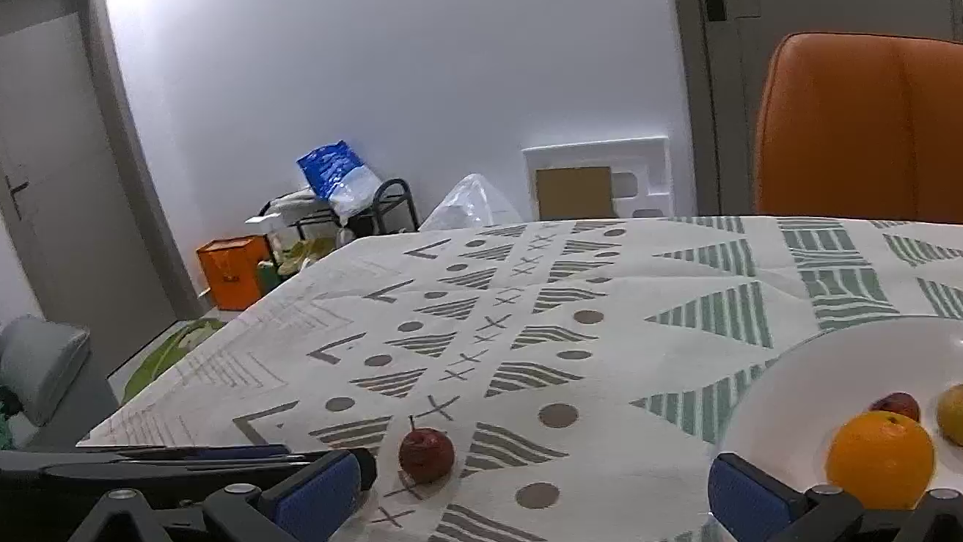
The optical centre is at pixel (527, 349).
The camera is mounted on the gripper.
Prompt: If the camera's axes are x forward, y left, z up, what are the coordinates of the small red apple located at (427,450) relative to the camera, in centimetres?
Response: (24.3, 4.7, -5.7)

